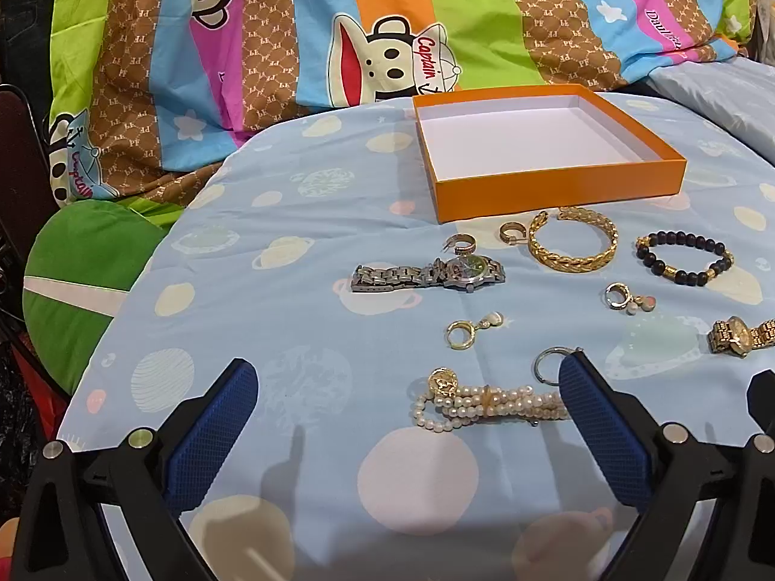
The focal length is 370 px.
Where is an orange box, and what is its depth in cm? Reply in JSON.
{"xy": [503, 151], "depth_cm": 32.4}
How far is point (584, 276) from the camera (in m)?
0.191
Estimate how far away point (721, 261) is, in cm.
16.9
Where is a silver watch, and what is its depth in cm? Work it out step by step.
Position in the image: (466, 273)
Edges: (354, 273), (504, 273)
Apparent span = 504 - 354 = 150 px
Actual span ≈ 8.4 cm
Depth = focal length · actual span / apparent span = 370 · 8.4 / 150 = 20.7 cm
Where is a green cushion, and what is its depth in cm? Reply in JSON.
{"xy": [96, 243], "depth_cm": 36.4}
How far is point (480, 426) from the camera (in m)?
0.137
